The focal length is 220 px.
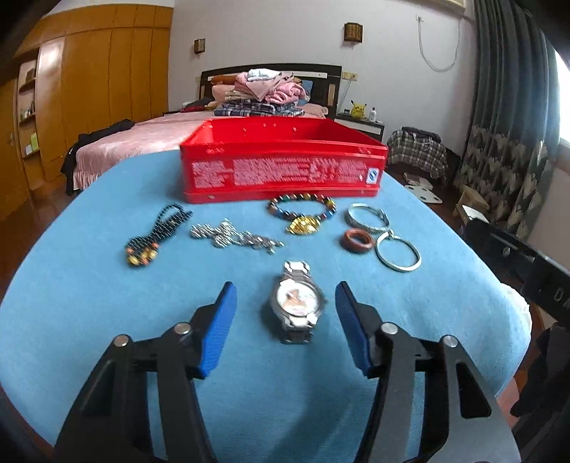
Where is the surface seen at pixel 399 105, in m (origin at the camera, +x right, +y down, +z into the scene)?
(1.176, -1.337, 1.779)

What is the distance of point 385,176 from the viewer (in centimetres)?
34.1

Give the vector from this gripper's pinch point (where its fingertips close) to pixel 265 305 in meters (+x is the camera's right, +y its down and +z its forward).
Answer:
(-0.013, 0.009, 0.000)

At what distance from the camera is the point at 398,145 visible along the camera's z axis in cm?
176.8

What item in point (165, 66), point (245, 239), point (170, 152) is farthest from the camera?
point (165, 66)

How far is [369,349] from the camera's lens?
0.062 m

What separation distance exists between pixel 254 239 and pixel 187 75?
3.603 metres

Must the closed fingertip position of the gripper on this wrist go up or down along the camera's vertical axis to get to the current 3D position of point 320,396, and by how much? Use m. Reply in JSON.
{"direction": "down", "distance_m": 0.045}

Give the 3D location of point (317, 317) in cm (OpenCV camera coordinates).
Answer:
(1.7, 4.4, 11.0)

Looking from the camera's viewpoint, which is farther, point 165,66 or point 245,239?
point 165,66

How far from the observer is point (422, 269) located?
0.531ft

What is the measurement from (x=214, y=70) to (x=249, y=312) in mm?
3250

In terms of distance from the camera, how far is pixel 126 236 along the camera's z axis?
17.3 cm

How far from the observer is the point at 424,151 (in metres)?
1.691

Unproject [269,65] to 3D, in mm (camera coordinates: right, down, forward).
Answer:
(-203, -1977, 2011)

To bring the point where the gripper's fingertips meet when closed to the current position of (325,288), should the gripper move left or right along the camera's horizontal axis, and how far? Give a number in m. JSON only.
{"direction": "right", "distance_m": 0.027}

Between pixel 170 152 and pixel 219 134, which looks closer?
pixel 219 134

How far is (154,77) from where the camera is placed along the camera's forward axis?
90.92 inches

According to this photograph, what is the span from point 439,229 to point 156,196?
1.155 ft

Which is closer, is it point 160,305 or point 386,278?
point 160,305

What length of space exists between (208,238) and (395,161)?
2.142m

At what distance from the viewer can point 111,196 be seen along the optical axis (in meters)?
0.244

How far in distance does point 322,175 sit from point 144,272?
20.0cm

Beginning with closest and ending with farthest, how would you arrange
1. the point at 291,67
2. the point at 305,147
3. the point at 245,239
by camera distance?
the point at 245,239
the point at 305,147
the point at 291,67

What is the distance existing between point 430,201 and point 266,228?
1.768 metres

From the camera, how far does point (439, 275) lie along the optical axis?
0.154 m

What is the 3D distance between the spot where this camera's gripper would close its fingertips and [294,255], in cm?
4.5
